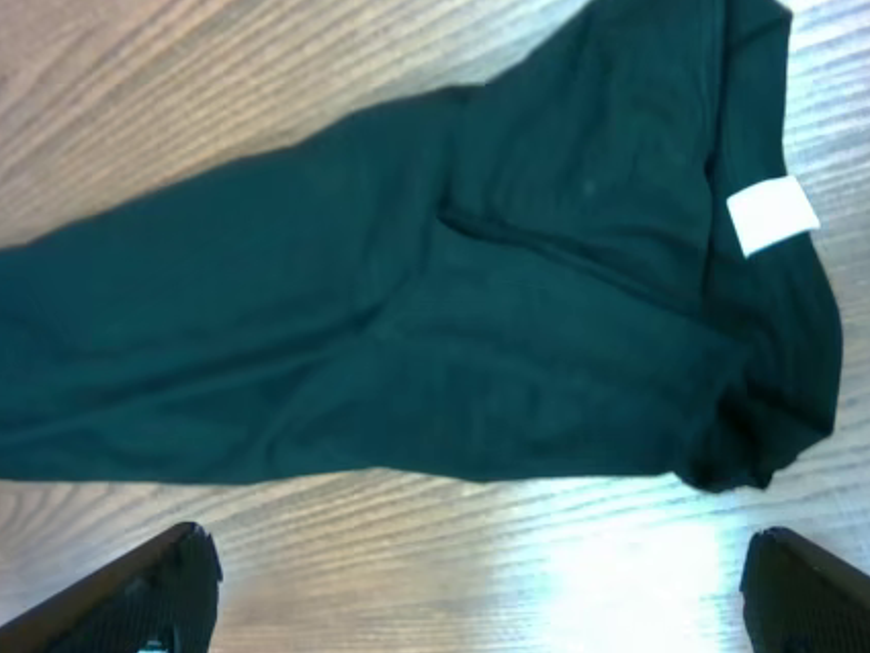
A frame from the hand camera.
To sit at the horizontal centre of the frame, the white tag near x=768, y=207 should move left.
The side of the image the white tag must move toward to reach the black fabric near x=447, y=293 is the left.
